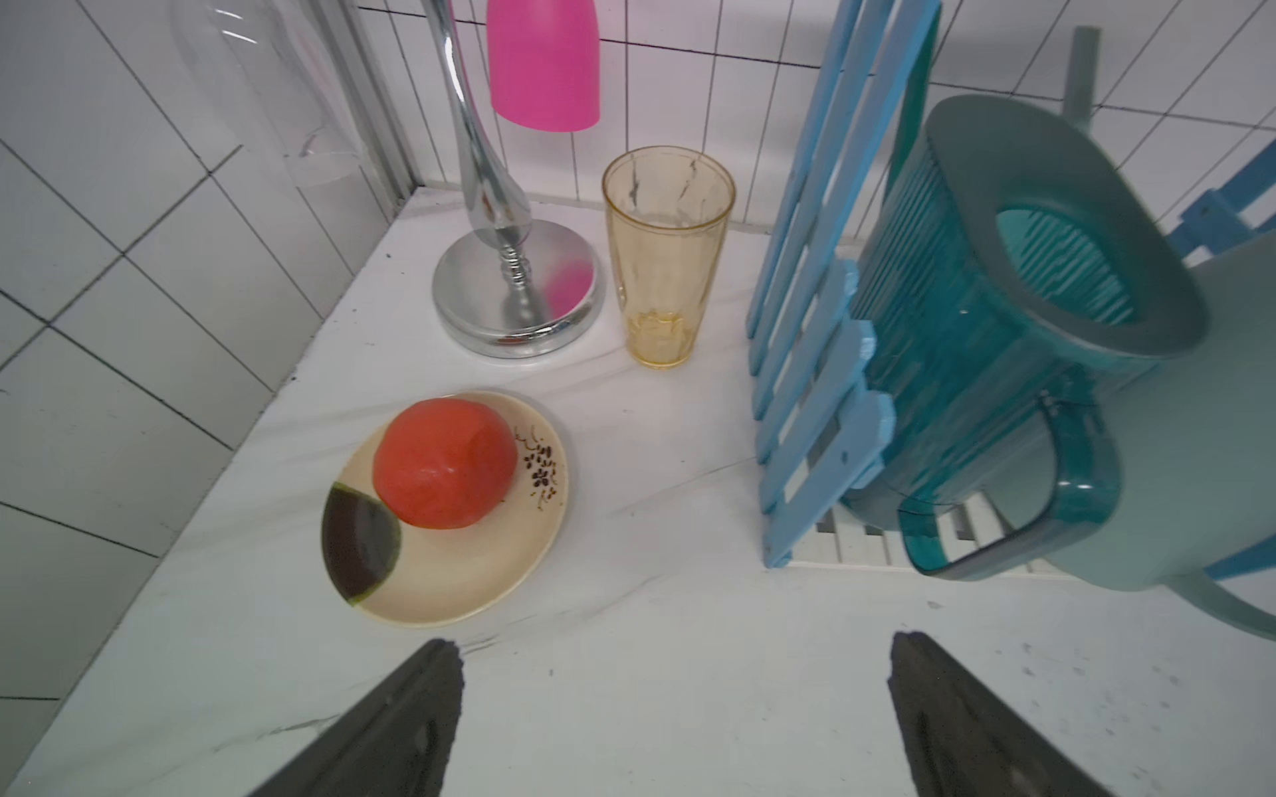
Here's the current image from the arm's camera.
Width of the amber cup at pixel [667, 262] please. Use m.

0.07 m

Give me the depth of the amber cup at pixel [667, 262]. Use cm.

27 cm

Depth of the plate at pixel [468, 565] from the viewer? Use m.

0.28 m

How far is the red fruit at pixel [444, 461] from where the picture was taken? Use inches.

10 in

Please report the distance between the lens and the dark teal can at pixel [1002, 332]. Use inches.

6 in

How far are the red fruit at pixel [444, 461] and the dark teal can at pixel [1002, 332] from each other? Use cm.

27 cm

